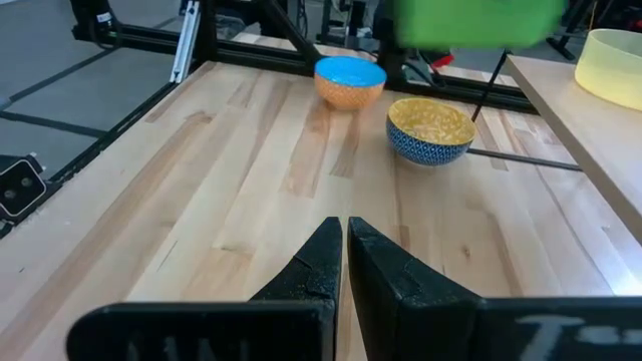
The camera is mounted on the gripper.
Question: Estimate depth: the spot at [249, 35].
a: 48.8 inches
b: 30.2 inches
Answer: b

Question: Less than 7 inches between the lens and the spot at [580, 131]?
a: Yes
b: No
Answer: b

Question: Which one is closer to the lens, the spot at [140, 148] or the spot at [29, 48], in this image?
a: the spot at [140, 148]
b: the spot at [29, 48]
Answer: a

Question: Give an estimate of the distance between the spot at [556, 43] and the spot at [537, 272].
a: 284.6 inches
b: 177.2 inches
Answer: b

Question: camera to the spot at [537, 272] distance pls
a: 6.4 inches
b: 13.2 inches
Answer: b

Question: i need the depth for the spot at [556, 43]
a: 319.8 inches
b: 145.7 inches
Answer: b

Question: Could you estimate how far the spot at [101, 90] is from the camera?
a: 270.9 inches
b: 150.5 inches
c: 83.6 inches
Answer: c

